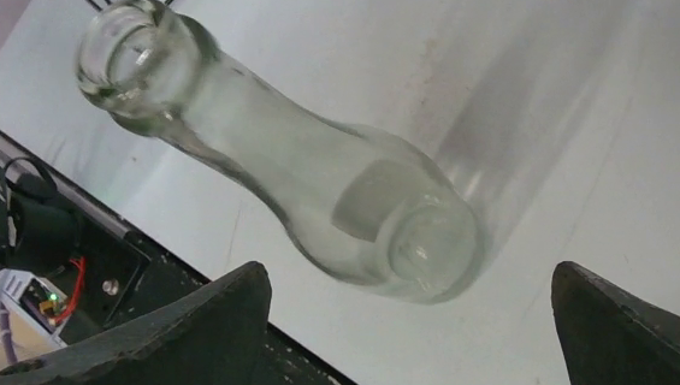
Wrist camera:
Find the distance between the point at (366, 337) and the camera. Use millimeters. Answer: 392mm
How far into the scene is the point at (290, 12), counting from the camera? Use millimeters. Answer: 506mm
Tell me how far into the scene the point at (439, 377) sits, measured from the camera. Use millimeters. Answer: 361mm
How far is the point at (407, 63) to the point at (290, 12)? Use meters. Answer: 0.137m
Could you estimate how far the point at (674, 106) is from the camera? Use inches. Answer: 13.4in
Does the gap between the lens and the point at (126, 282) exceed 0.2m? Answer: yes
